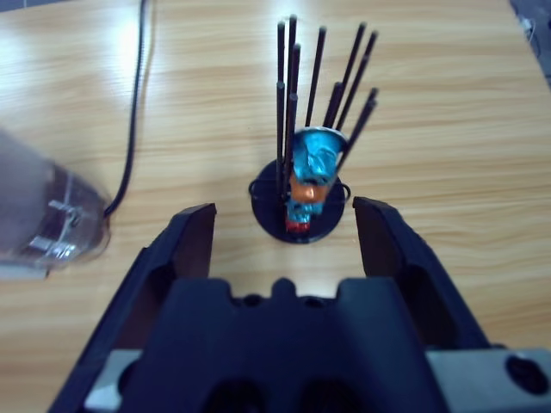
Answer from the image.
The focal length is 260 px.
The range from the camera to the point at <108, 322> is 60 millimeters.
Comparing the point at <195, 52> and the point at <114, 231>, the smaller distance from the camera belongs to the point at <114, 231>.
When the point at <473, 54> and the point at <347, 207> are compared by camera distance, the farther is the point at <473, 54>.
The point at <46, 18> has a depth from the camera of 374 millimeters.
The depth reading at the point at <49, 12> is 377 millimeters.
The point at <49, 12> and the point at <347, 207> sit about 549 millimeters from each other.
